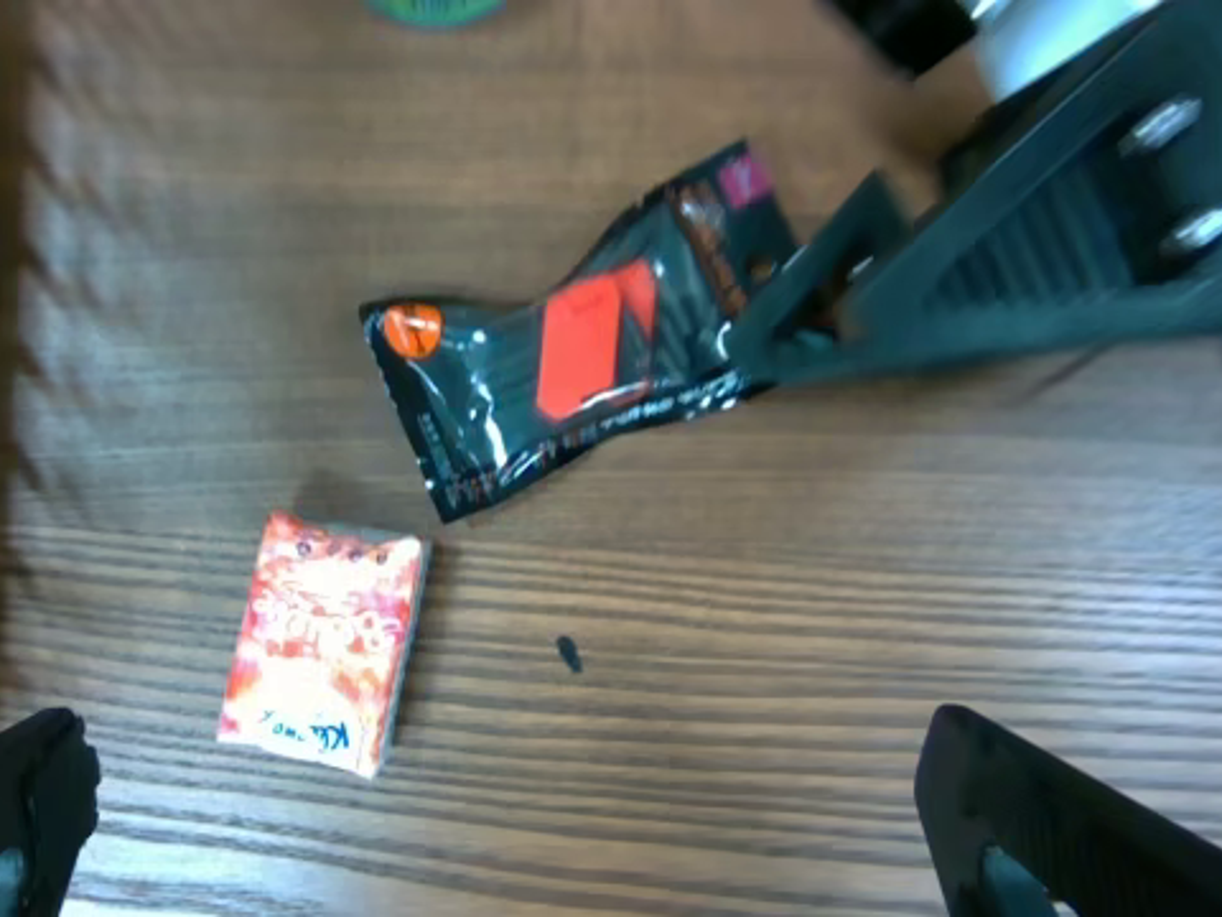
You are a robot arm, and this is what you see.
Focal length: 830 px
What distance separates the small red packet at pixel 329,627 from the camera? 24.6 cm
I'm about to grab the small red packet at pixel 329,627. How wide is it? 5.1 cm
